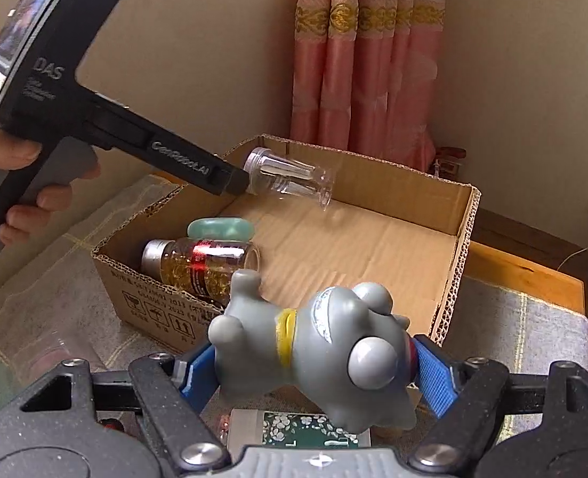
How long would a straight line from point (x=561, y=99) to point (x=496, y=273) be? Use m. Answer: About 0.971 meters, straight-line.
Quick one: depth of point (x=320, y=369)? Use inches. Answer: The depth is 4.3 inches.
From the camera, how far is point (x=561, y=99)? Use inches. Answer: 37.9 inches.
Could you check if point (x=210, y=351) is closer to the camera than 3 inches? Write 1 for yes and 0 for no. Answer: 0
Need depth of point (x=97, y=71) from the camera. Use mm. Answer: It's about 392 millimeters away.
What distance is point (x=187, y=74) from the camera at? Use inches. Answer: Point (x=187, y=74) sits about 20.5 inches away.
